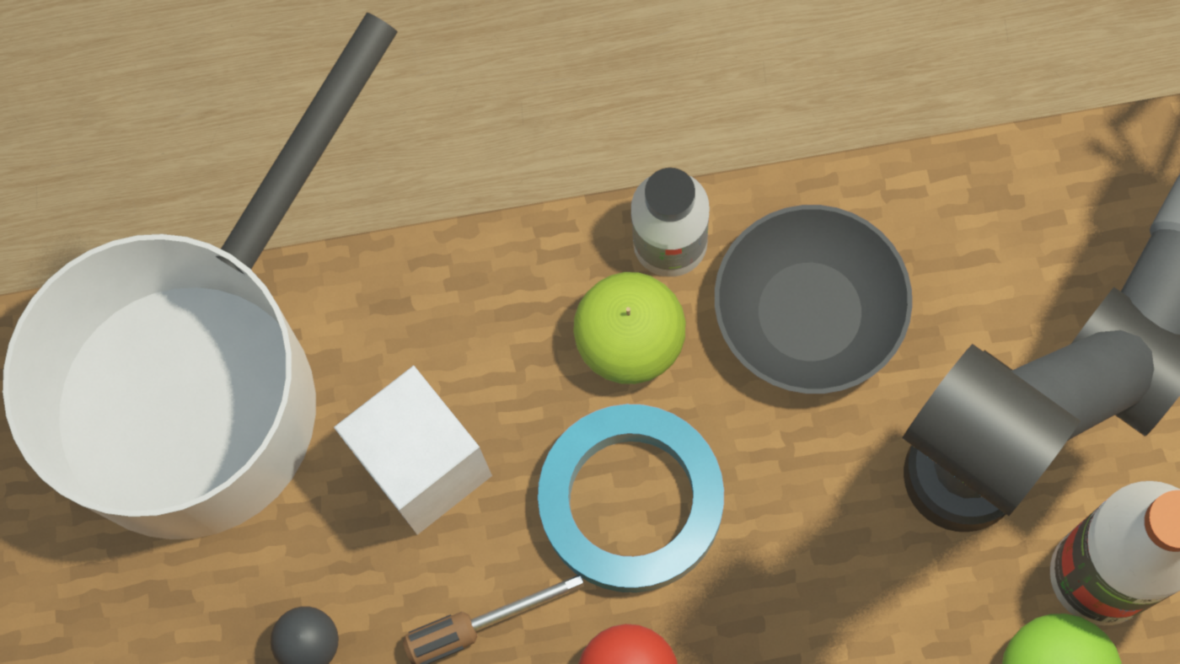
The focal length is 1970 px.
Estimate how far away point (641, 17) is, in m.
2.054
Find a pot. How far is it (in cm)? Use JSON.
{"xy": [179, 356], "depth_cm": 124.5}
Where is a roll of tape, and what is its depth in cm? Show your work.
Location: (602, 436)
Edge pixels: (631, 404), (631, 591)
Size in pixels = 591 - 404 = 187 px
Physical size ~ 11.4 cm
Depth = focal length * physical size / size in pixels = 1970 * 11.4 / 187 = 120.1 cm
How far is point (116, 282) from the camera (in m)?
1.220
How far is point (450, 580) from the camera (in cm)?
120.4
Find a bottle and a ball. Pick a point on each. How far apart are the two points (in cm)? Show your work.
Bottle: pixel (670, 222), depth ~ 117.4 cm
Ball: pixel (304, 637), depth ~ 115.8 cm
Gap in the image plane ~ 32.7 cm
Depth gap = 117.4 - 115.8 = 1.6 cm
Total distance = sqrt(gap in the image plane**2 + depth gap**2) = sqrt(32.7**2 + 1.6**2) = 32.7 cm
